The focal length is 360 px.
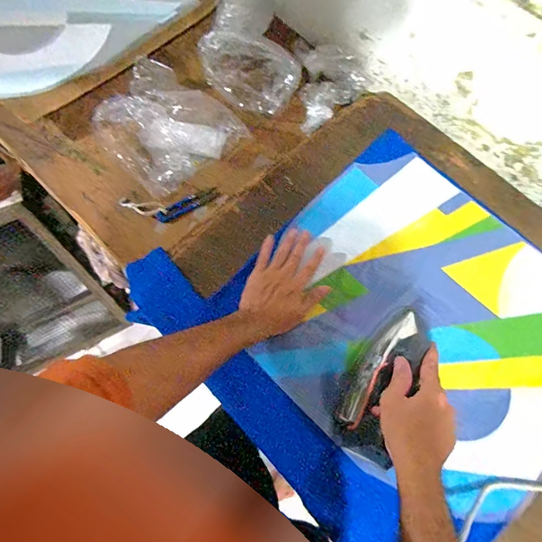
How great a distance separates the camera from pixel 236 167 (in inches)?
26.70

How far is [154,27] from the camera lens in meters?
0.70

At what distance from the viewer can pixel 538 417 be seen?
52.9cm

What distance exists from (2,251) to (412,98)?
1.09 metres

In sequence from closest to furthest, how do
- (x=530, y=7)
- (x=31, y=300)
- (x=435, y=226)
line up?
(x=530, y=7) → (x=435, y=226) → (x=31, y=300)

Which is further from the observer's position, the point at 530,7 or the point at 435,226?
the point at 435,226

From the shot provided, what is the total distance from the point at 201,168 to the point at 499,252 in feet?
1.79

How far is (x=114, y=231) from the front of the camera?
66.1 cm

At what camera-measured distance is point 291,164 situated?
0.67 metres

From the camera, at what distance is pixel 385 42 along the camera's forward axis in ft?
2.17

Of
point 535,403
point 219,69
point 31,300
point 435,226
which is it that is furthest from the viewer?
point 31,300

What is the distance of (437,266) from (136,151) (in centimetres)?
59.0

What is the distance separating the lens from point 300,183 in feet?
2.17

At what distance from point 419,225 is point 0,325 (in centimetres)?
141.1

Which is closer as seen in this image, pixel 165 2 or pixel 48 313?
pixel 165 2

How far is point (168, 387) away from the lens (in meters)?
0.41

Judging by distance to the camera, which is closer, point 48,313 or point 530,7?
point 530,7

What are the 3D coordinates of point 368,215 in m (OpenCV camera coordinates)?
(0.169, -0.096, 0.632)

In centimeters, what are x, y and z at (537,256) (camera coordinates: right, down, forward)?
(45.1, -2.5, 61.7)

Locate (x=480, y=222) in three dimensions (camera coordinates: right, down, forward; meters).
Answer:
(0.364, -0.085, 0.635)

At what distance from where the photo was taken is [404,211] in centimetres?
63.9

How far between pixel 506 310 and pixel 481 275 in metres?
0.07

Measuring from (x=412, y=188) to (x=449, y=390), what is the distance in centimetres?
34.3
